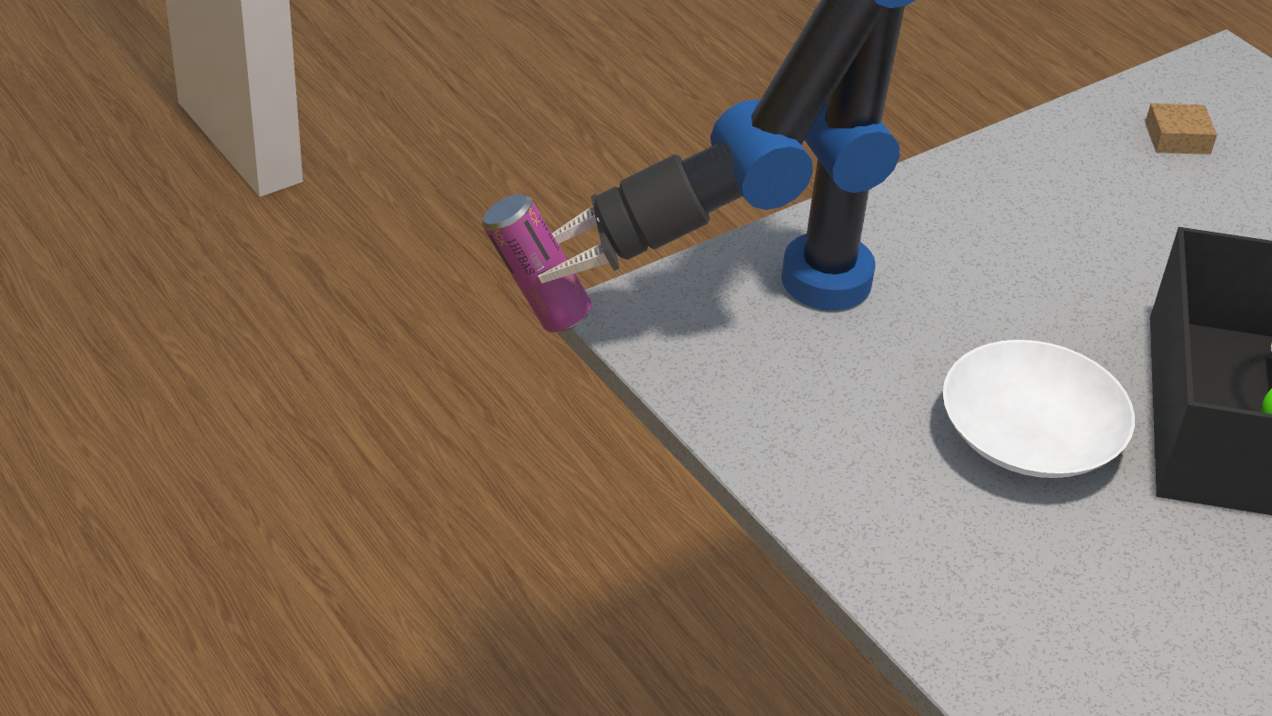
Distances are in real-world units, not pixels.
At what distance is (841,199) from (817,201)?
30 mm

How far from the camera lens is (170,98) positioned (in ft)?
12.403

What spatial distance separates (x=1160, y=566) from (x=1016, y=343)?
0.892 feet

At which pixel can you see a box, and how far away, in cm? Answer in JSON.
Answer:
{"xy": [1180, 128], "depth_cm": 221.0}

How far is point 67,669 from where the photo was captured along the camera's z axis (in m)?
2.763

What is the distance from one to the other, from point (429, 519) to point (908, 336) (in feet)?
4.049

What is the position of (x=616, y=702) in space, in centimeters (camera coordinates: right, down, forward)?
(-2.8, 49.2, 277.3)

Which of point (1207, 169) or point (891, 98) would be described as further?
point (891, 98)

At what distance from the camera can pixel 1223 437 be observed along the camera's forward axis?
1.756 metres

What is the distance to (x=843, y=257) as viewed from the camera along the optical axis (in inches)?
77.29

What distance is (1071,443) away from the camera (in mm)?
1858

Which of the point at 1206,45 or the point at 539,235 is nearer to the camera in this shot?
the point at 539,235

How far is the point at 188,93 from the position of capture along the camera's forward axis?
369.3 centimetres

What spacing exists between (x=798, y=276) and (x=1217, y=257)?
0.417 meters

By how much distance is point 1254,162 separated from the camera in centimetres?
221.9

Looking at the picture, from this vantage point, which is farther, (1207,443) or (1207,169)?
(1207,169)

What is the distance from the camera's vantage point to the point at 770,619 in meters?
2.903

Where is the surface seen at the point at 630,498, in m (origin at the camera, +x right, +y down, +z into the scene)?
(-0.009, 0.221, 3.068)
